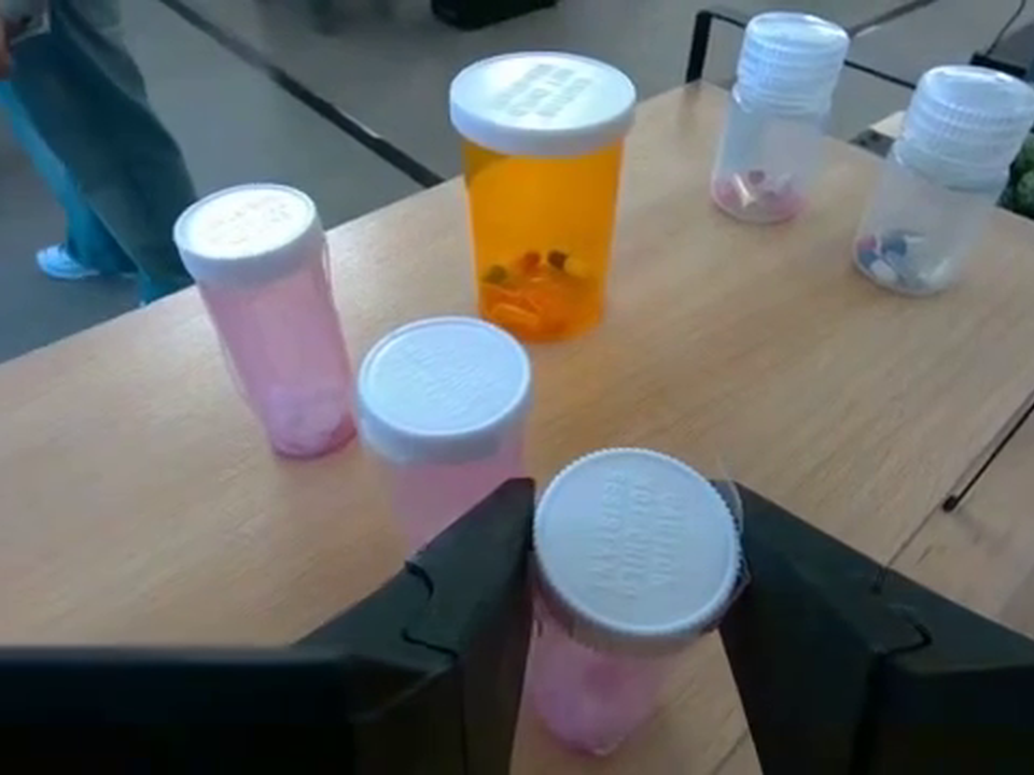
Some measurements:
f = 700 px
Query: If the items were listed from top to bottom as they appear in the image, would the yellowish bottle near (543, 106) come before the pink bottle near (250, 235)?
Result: yes
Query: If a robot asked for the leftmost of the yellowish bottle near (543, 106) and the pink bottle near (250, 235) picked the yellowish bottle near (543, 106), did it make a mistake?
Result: yes
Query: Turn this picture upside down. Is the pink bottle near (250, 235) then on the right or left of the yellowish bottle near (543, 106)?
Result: right
